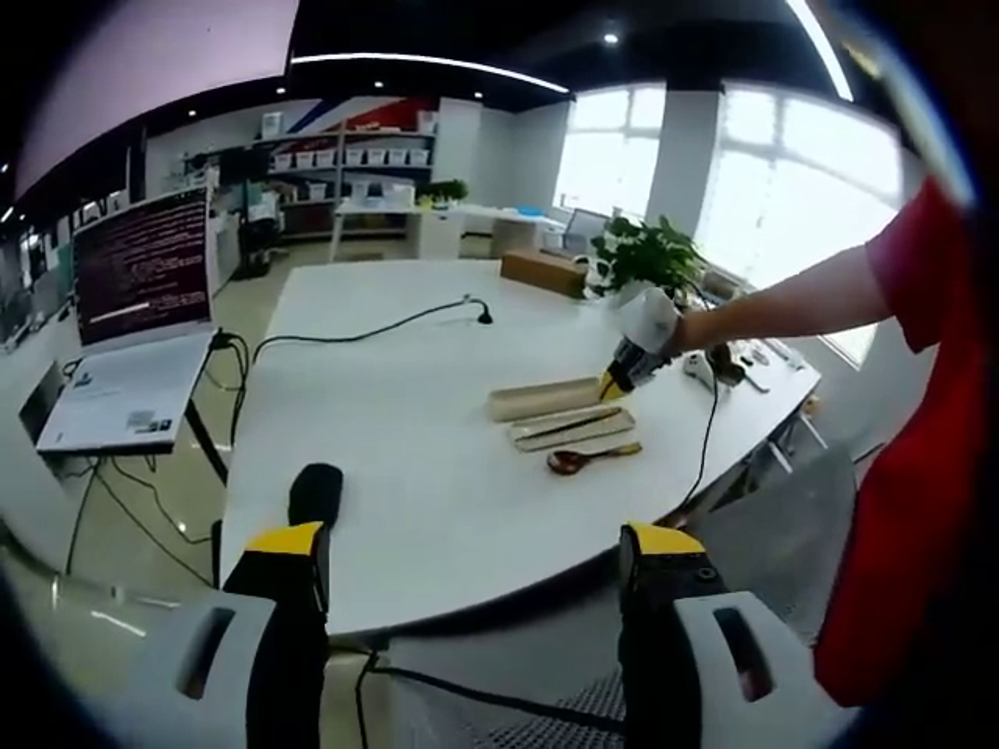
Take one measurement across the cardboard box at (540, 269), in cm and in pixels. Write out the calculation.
Real span ~ 29.6 cm
Edge pixels: (503, 258), (583, 282)
Apparent span = sqrt((583 - 503)**2 + (282 - 258)**2) = 84 px
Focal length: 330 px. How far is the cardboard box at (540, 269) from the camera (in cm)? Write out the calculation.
Distance = focal length * real span / apparent span = 330 * 29.6 / 84 = 116.3 cm
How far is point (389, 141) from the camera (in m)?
4.379
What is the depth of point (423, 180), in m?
4.894
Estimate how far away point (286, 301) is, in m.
0.793
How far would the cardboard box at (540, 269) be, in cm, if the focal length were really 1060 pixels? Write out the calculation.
Distance = focal length * real span / apparent span = 1060 * 29.6 / 84 = 373.5 cm
